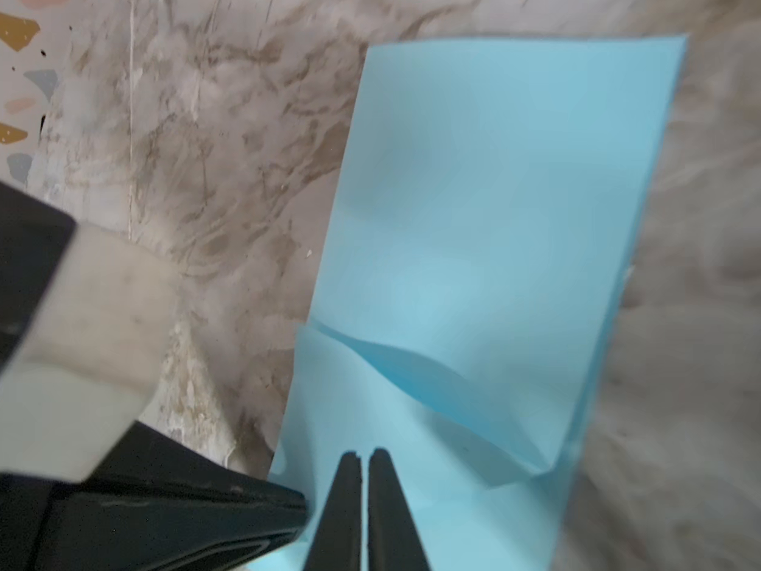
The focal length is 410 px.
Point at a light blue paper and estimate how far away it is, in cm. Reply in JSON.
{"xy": [501, 154], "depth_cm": 12.4}
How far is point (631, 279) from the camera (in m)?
0.10
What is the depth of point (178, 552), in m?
0.11
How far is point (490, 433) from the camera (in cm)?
11.3
